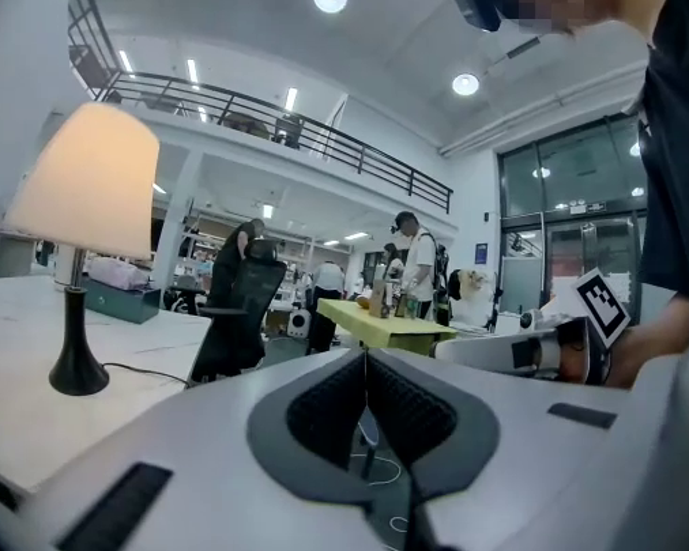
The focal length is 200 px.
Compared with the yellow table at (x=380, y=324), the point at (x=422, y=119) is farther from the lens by 2.81 meters.
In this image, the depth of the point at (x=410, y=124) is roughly 3.98 meters.
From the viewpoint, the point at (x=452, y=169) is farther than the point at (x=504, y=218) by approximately 1.08 meters.
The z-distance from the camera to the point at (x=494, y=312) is 3.25 meters.
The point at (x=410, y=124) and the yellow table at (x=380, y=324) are 4.94 meters apart.
